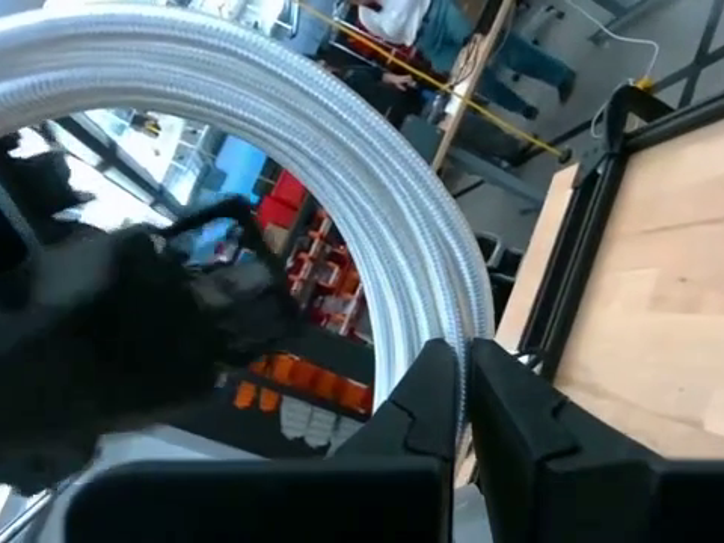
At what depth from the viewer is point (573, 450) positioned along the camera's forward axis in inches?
2.23

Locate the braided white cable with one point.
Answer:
[302, 166]

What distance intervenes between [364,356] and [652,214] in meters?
0.357

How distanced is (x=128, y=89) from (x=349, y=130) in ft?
0.157

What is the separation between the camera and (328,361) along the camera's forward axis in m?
0.547

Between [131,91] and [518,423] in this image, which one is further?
[131,91]

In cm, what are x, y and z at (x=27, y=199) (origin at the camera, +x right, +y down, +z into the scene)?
(-10.9, -2.3, 16.9)

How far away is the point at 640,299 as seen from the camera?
46.9 cm

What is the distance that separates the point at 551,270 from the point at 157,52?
23.71 inches

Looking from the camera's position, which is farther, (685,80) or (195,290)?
(685,80)

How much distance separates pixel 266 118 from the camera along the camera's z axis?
4.30 inches

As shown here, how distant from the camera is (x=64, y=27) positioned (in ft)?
0.339

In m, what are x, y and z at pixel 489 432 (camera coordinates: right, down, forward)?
(0.021, 0.027, 0.078)

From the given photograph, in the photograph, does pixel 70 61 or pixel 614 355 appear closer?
pixel 70 61

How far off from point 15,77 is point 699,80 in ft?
8.047

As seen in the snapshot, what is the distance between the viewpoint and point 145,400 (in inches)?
5.77

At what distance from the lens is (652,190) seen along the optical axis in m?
0.525

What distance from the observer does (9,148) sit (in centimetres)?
16.8
